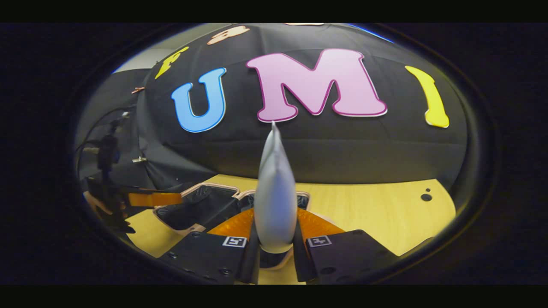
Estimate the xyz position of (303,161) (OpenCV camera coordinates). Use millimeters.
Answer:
(98, -13, 429)

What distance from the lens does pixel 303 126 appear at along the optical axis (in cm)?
35.3

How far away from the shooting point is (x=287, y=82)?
286mm

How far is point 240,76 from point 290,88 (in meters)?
0.17

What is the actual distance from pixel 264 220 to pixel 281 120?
1.118 feet

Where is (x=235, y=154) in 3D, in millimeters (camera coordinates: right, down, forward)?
(-158, -44, 507)

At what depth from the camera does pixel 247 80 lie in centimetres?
31.0

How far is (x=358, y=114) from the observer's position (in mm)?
274

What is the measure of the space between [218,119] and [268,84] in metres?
0.23

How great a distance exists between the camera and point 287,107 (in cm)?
33.2

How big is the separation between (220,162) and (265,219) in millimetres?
553

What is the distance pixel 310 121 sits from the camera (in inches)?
13.27

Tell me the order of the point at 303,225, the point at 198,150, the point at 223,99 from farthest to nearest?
the point at 198,150 > the point at 223,99 > the point at 303,225

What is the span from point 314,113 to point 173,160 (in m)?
0.80

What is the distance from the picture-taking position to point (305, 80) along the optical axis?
0.27 meters

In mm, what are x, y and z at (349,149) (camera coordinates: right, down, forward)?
(229, -52, 346)

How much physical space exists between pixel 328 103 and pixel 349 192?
1.086 ft

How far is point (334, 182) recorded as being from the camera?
44.1 cm

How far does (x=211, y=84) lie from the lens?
33.5 cm

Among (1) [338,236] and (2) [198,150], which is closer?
(1) [338,236]

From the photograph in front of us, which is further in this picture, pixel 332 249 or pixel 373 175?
pixel 373 175

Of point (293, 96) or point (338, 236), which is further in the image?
point (293, 96)

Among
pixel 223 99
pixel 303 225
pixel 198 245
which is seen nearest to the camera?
pixel 198 245
